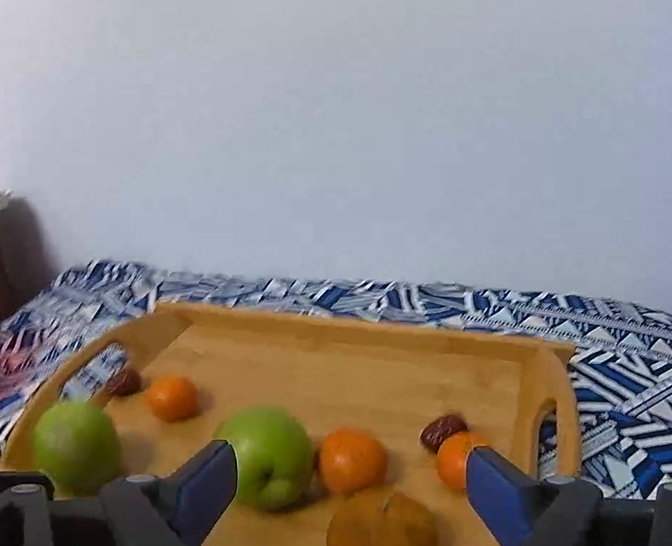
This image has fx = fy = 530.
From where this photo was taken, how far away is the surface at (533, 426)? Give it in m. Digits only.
0.313
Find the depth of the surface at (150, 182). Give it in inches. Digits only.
26.1
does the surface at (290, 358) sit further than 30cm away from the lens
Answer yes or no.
Yes
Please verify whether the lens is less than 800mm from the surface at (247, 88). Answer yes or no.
Yes
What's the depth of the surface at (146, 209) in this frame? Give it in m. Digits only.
0.680
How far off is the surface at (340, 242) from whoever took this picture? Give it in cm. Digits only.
63.5
